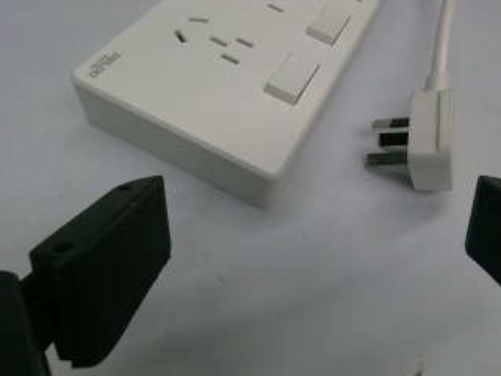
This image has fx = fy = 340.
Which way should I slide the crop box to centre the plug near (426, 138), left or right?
right
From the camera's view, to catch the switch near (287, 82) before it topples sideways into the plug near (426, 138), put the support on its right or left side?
right
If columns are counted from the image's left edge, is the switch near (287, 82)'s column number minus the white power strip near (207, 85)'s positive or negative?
positive
